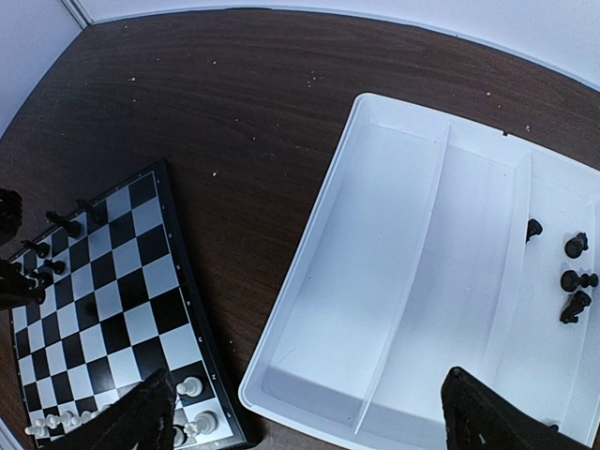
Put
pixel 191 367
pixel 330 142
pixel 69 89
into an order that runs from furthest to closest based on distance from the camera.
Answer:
pixel 69 89 → pixel 330 142 → pixel 191 367

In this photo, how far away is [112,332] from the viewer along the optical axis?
0.240 meters

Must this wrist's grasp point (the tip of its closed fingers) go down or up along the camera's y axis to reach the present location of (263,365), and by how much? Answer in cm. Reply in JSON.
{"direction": "down", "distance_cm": 4.9}

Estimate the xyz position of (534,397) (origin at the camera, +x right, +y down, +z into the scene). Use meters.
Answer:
(0.186, 0.141, 0.183)

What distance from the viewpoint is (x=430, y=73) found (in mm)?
317

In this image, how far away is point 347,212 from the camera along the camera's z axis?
26.6 cm

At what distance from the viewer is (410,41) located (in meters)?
0.342

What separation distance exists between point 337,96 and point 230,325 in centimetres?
25.0

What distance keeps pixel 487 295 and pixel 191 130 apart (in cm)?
33.6

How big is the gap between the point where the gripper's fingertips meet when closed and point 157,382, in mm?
48

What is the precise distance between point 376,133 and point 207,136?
176 mm

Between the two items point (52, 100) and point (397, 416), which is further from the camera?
point (52, 100)

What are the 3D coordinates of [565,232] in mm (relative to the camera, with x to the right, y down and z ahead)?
(242, 9, 226)

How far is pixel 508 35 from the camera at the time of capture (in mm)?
320

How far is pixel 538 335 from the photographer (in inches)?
7.92

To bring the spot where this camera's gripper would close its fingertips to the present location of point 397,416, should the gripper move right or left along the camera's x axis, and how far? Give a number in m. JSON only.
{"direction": "right", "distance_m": 0.068}

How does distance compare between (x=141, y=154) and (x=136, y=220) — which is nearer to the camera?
(x=136, y=220)

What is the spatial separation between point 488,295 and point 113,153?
1.408 feet

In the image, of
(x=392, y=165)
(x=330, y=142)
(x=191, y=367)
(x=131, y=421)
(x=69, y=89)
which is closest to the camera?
(x=131, y=421)

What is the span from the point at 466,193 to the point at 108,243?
1.120 ft

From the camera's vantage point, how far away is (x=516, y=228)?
0.228 m

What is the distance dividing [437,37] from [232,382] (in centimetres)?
44.7

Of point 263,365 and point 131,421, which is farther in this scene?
point 263,365

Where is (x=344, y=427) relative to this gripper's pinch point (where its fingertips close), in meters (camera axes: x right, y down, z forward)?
(0.027, 0.094, 0.104)

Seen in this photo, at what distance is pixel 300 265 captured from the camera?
227mm

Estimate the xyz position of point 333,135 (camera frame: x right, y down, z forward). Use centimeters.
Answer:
(2.8, -8.4, 30.1)

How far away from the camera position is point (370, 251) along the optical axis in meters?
0.251
